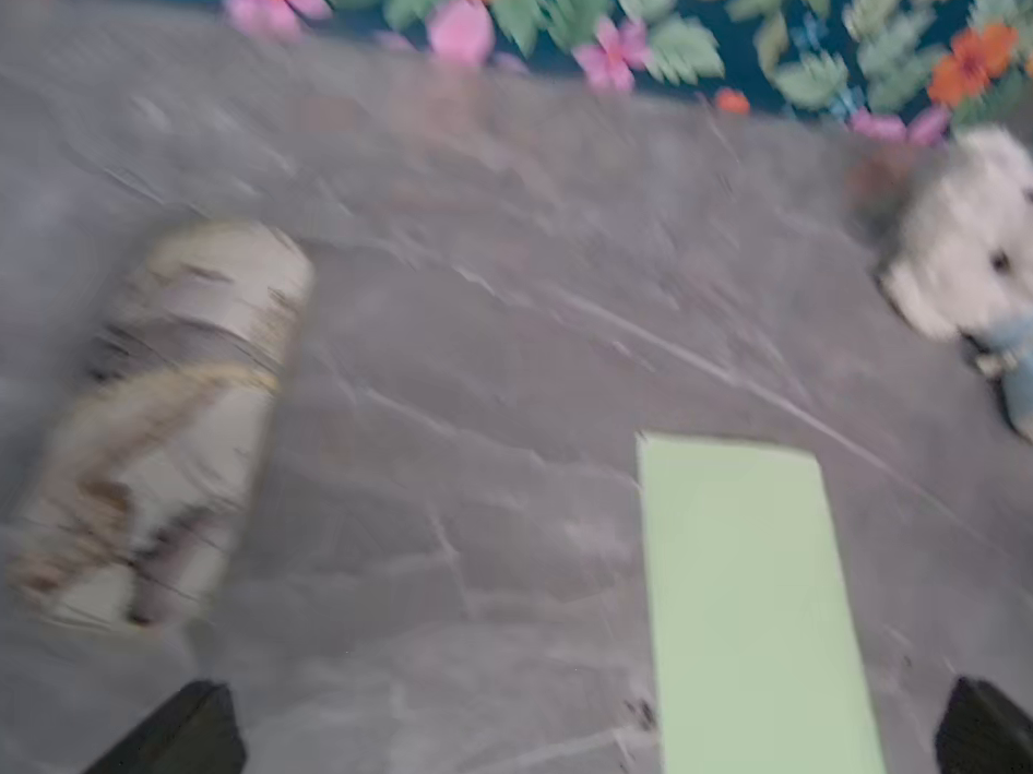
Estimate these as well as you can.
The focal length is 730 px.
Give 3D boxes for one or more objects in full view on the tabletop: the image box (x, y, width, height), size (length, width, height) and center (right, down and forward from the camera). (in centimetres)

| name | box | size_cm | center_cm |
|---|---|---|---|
| beige cylindrical pouch | [12, 223, 300, 409] | [14.1, 6.2, 4.2] | [-12.1, 0.7, 28.5] |

